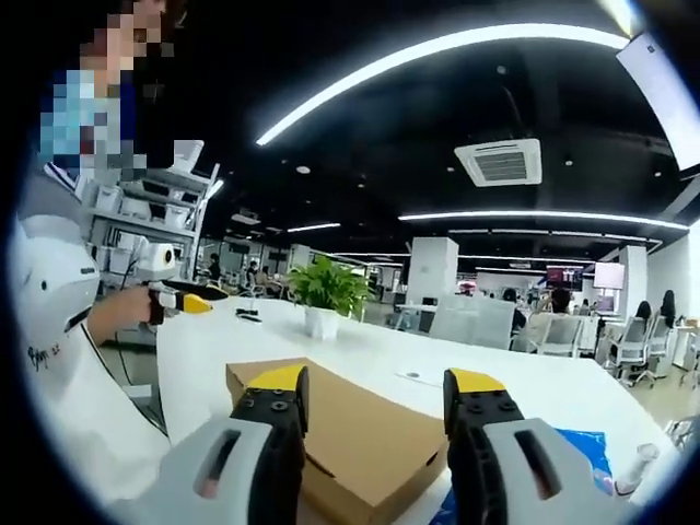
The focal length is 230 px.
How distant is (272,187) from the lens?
3.952m

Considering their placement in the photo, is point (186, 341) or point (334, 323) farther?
point (334, 323)

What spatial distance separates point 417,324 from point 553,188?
3347 millimetres

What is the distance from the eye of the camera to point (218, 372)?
0.392 m

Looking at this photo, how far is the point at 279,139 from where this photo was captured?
8.356 ft

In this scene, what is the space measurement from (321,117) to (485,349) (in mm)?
2620

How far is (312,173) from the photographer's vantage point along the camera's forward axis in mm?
3395

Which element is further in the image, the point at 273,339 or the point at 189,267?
the point at 189,267

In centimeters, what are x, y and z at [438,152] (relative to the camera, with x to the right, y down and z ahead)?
(85.1, -140.4, 250.2)

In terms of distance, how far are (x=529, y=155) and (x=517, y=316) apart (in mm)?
1971

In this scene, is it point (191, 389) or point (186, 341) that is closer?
point (191, 389)

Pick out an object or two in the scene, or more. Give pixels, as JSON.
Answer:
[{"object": "blue bag", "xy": [592, 446]}]

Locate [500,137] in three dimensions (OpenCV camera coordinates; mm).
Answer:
(1430, -1407, 1917)

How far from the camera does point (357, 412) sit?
0.746ft

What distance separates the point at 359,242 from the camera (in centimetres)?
551.2

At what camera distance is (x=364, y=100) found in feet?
6.063

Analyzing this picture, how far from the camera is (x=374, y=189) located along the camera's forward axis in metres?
3.739

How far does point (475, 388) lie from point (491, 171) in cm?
289.6
